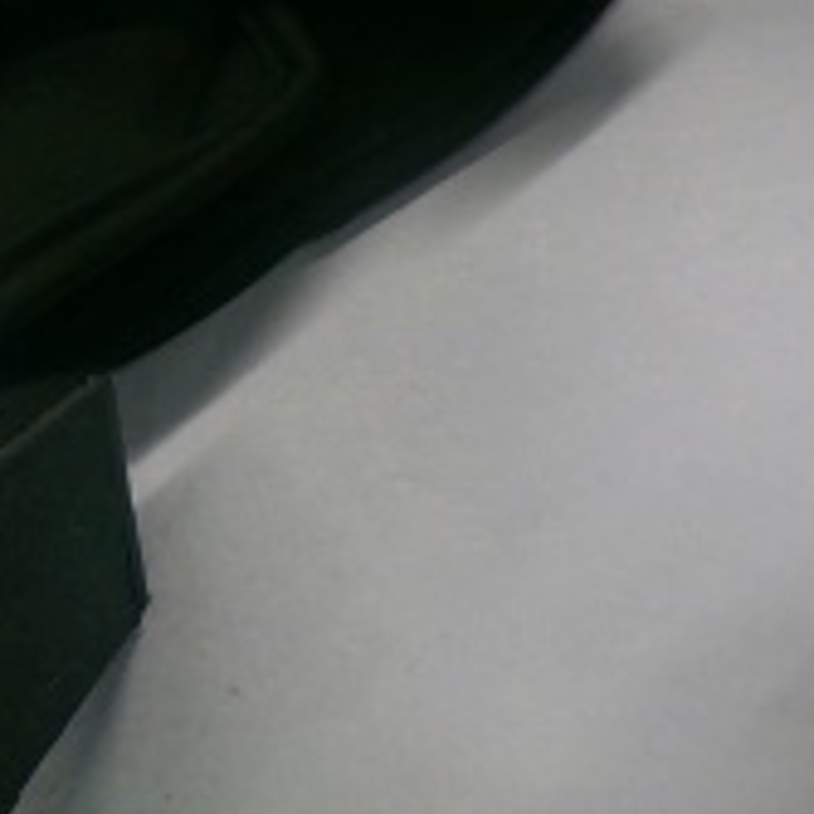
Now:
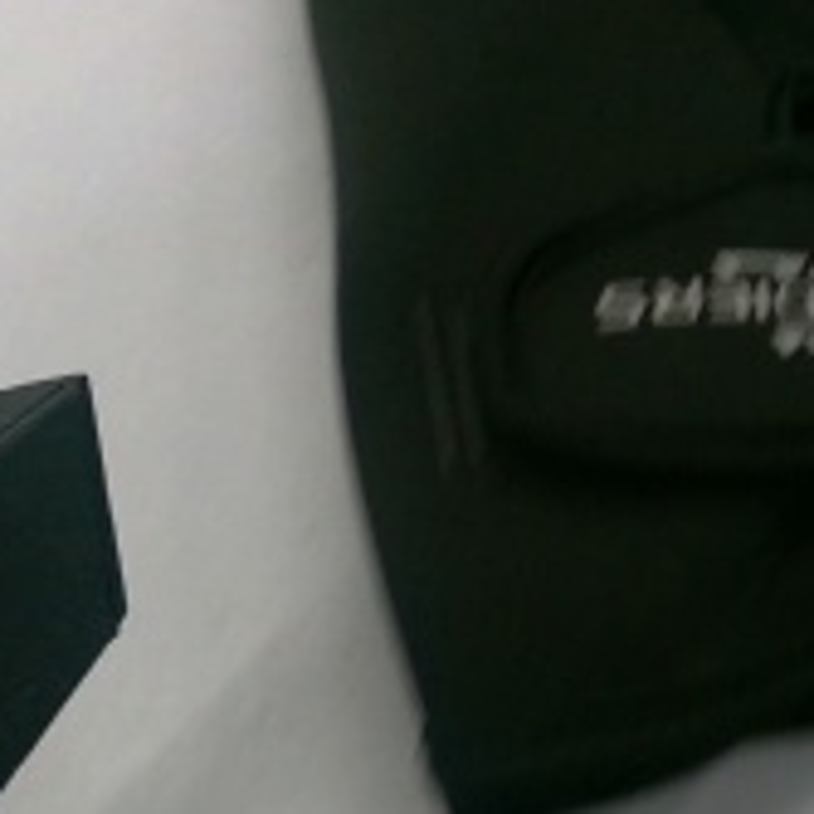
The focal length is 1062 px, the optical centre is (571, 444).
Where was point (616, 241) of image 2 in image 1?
moved
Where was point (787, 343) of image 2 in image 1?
moved
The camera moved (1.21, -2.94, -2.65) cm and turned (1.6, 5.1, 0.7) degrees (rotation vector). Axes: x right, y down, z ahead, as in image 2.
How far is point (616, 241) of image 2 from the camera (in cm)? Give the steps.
Same point in image 1: it moved, so can't triangulate
Depth ≈ 10.3 cm
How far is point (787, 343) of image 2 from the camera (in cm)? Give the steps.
Same point in image 1: it moved, so can't triangulate
Depth ≈ 9.8 cm
